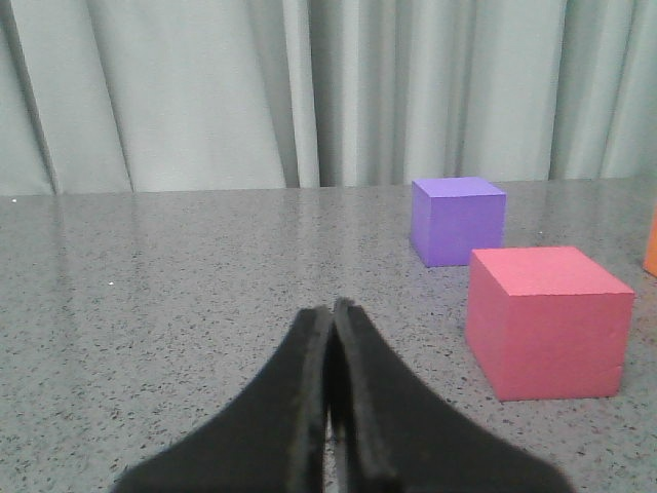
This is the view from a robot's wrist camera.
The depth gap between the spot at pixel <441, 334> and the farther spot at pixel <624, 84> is 331 mm.
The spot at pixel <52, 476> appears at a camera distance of 214 mm.
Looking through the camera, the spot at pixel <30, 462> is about 221 mm away.
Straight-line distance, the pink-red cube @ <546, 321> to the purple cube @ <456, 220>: 166 mm.
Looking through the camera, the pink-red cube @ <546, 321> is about 240 mm away.
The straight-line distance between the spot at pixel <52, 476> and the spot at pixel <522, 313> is 219 mm.
